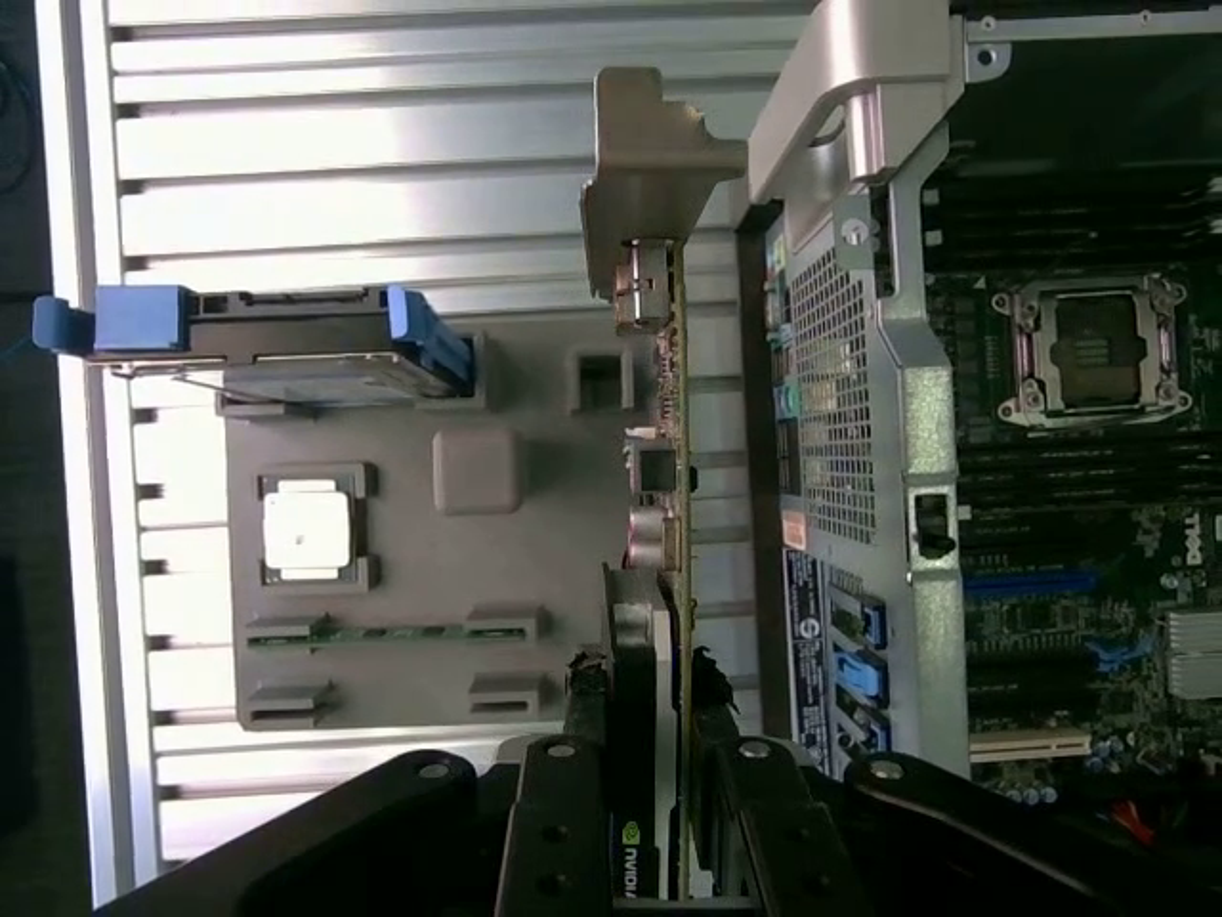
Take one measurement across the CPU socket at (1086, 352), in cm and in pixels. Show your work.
True size ≈ 8.4 cm
Opposite edges: (1015, 357), (1175, 347)
Size in pixels = √((1175 − 1015)² + (357 − 347)²) = 160 px
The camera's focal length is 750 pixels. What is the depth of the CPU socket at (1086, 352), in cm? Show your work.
Distance = focal length × true size ÷ size in pixels = 750 × 8.4 ÷ 160 = 39.4 cm
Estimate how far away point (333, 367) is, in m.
0.25
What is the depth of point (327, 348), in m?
0.24
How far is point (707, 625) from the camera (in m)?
0.40
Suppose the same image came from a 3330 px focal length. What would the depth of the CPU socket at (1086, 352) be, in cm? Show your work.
Distance = focal length × true size ÷ size in pixels = 3330 × 8.4 ÷ 160 = 174.8 cm
